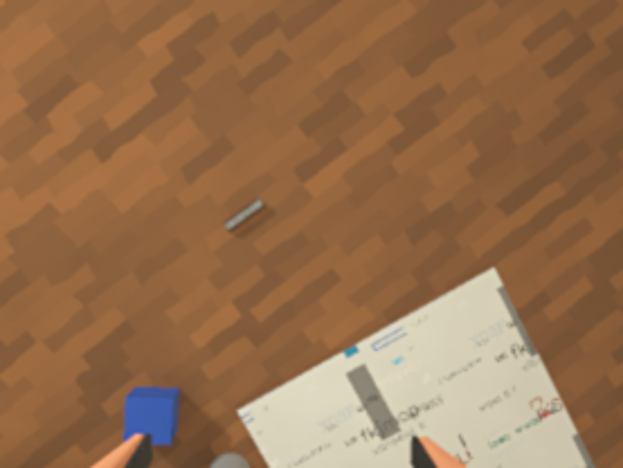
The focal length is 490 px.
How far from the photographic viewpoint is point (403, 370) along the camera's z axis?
0.347 metres

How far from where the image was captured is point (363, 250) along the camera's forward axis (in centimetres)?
35.1

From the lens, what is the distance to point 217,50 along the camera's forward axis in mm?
351

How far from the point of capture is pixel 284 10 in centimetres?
35.9

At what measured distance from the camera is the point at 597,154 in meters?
0.380

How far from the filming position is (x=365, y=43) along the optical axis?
36.4 cm

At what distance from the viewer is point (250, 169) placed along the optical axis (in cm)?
34.6

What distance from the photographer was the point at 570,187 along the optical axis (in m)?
0.375

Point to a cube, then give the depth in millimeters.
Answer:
(151, 412), 293 millimeters

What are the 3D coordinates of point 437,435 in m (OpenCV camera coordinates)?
(0.091, 0.148, 0.346)
